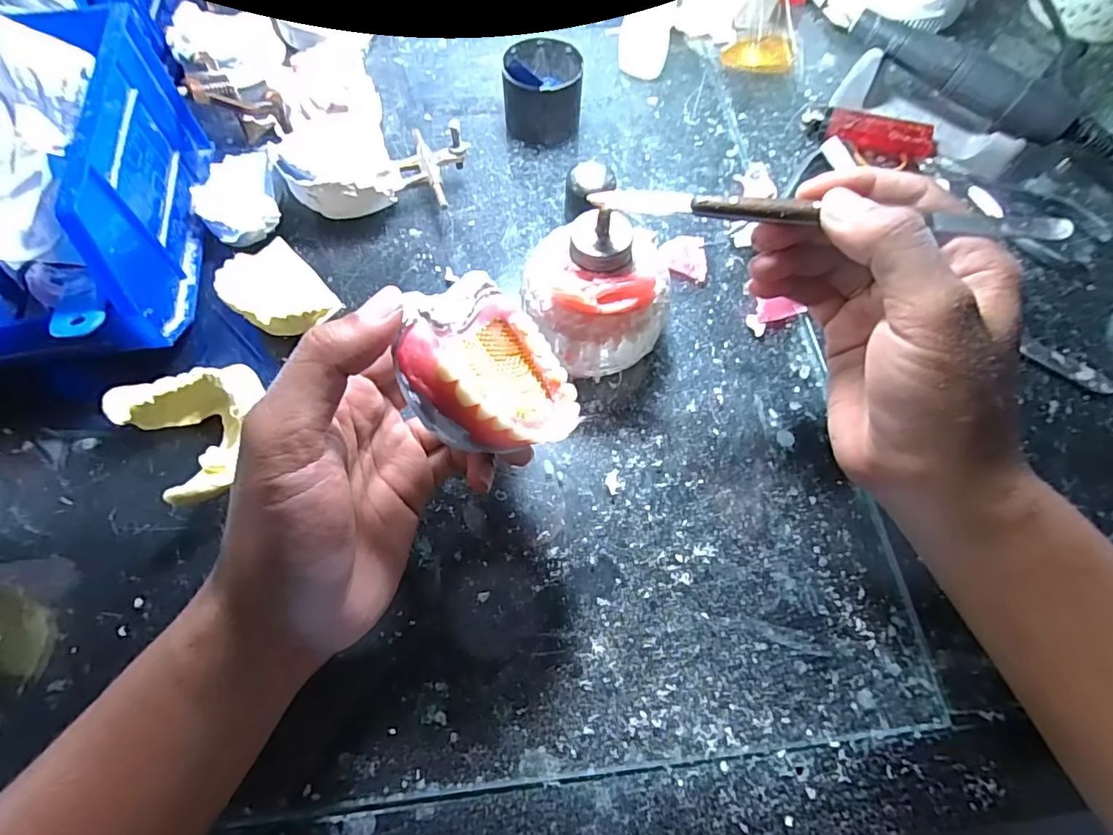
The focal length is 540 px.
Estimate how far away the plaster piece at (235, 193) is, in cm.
31.6
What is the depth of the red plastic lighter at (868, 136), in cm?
36.6
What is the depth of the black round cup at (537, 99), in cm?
35.5
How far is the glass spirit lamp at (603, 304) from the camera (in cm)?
26.9
